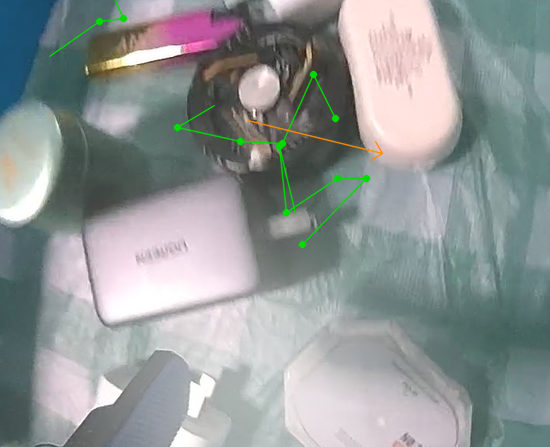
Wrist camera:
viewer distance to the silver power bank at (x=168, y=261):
15 cm
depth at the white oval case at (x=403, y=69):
15 cm
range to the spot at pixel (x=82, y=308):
20 cm
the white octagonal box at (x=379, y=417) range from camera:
15 cm
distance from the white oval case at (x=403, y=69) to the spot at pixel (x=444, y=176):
4 cm
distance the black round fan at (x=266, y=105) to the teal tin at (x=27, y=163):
8 cm
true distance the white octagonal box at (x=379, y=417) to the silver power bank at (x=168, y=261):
8 cm
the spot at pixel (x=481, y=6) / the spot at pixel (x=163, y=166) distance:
15 cm
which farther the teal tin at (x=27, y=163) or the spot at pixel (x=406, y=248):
The spot at pixel (x=406, y=248)
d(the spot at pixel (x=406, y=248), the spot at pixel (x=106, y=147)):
12 cm
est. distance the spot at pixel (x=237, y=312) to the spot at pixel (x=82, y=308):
8 cm
